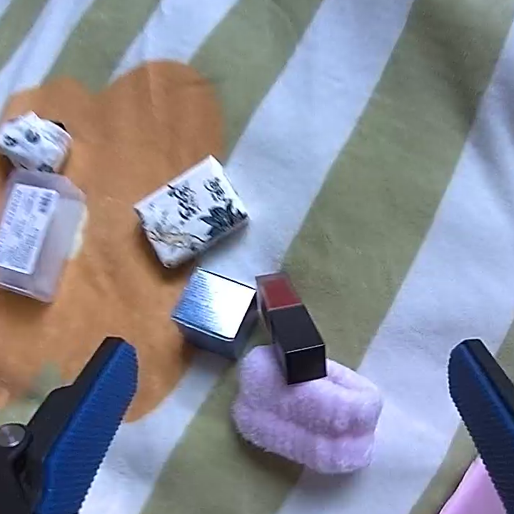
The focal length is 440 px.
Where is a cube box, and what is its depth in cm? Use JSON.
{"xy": [215, 311], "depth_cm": 23.3}
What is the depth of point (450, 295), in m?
0.25
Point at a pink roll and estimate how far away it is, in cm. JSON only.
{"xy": [308, 418], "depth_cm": 19.8}
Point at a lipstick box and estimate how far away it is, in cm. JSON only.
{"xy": [290, 325], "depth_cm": 21.4}
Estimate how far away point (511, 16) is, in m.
0.26
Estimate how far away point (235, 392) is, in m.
0.25
